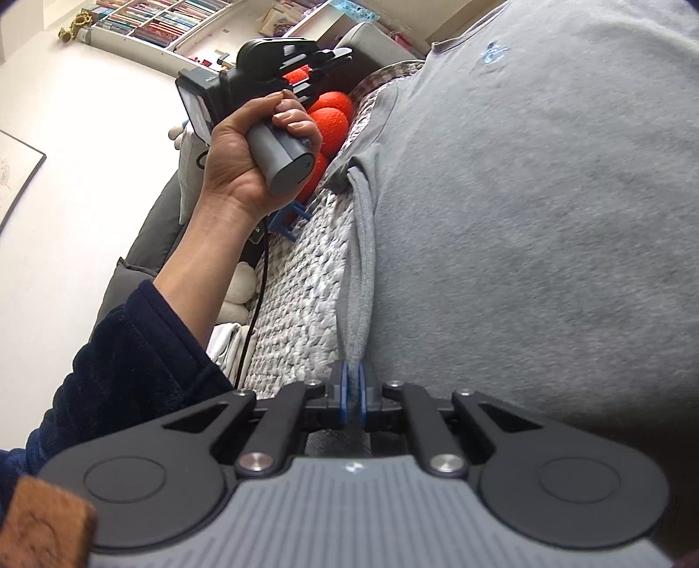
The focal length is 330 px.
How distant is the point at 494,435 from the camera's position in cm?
6.2

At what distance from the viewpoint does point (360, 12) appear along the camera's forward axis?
4.236ft

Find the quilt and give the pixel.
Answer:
(302, 279)

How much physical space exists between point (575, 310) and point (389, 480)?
10.6 cm

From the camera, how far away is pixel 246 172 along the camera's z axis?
23.5 cm

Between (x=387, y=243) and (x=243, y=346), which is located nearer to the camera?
(x=387, y=243)

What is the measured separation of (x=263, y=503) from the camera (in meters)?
0.04

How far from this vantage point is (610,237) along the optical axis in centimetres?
10.2

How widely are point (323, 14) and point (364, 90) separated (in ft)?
3.51

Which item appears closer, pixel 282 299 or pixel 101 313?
pixel 282 299

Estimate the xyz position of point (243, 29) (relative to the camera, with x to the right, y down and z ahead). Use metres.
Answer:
(-0.678, -1.644, 1.468)

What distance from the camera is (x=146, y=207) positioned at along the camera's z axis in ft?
3.29

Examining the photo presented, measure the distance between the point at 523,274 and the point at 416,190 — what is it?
0.14 meters

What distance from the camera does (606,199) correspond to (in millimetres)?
107

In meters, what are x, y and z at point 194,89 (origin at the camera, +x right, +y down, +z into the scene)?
(-0.142, -0.182, 0.228)

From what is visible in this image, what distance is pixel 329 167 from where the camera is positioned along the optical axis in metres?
0.62

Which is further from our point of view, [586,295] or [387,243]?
[387,243]

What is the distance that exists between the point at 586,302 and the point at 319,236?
1.265 feet
